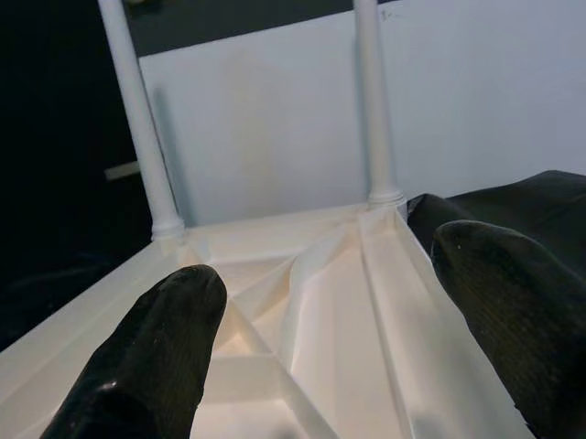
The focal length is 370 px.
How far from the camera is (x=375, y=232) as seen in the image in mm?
485

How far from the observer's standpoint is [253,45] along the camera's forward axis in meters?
0.610

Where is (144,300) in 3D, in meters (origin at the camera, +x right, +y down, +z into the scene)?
(-0.032, 0.019, 0.080)

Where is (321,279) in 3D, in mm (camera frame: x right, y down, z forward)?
(29, 68, 386)

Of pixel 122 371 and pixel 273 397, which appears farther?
pixel 273 397

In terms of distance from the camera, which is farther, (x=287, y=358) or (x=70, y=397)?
(x=287, y=358)

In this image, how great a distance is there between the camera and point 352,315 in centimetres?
30.9

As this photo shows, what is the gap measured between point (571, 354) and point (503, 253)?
2.1cm

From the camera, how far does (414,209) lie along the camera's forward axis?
0.557 meters

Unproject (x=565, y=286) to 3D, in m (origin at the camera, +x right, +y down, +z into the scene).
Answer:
(0.046, 0.012, 0.063)

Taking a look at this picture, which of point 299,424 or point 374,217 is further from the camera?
point 374,217

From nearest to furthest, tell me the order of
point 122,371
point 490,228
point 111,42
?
point 122,371 < point 490,228 < point 111,42

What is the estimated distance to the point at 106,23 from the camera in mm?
474

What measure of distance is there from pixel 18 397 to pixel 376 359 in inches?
9.30

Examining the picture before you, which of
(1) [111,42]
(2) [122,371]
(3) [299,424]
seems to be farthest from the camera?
(1) [111,42]

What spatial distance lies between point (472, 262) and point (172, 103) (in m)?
0.648

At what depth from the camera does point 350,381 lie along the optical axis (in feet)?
0.755

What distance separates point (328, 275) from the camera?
392 mm

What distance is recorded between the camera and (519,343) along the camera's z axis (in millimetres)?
69

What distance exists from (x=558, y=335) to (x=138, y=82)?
22.11 inches

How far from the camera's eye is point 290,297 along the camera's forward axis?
34.8cm

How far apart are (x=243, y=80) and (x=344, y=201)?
267mm
